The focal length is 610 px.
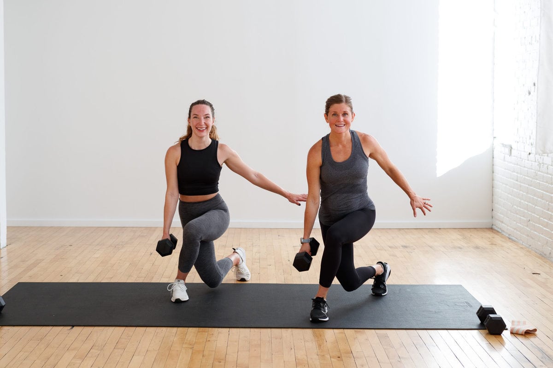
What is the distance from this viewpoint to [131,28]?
6.29 m

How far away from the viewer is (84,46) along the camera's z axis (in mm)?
6305

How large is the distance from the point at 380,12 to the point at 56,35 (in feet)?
11.0

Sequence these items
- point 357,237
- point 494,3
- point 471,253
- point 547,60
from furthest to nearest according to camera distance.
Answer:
point 494,3
point 471,253
point 547,60
point 357,237

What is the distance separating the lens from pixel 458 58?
6.31 m

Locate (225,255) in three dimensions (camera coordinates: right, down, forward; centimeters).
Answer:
(-44, 62, 522)

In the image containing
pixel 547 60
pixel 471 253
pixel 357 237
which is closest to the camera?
pixel 357 237

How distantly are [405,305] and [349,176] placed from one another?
2.96ft

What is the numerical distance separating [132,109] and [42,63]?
3.41 feet

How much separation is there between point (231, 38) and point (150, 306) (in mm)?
3408

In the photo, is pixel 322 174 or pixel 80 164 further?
pixel 80 164

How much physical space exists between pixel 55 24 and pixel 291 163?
2.83m

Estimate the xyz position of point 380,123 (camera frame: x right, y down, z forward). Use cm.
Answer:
(109, -63, 639)

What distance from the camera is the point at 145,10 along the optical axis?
6.27 metres

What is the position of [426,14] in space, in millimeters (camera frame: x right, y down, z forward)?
(1541, -1740, 6258)

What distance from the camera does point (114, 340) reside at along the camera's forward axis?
323 cm

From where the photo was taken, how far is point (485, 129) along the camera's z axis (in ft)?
21.0

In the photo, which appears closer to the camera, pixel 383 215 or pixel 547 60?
pixel 547 60

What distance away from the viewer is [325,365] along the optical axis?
2930 mm

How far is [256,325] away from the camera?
135 inches

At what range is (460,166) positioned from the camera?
21.1 ft

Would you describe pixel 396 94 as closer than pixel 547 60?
No

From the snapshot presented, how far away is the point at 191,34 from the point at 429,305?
3.85 metres
